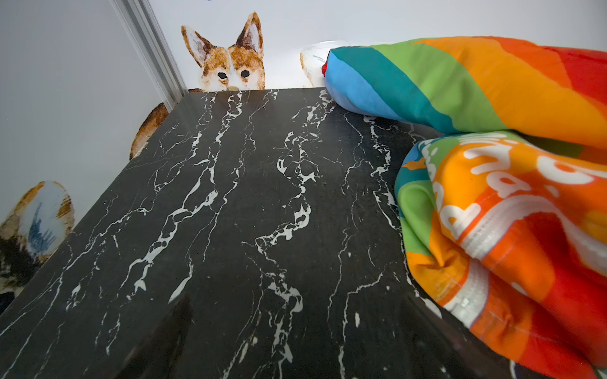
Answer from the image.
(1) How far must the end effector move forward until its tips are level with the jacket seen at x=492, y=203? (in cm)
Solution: 5cm
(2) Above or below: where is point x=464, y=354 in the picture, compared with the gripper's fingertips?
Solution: below
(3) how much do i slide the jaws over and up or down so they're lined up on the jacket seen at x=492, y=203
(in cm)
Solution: right: 13cm and up: 2cm
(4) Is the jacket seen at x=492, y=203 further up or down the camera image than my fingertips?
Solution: up
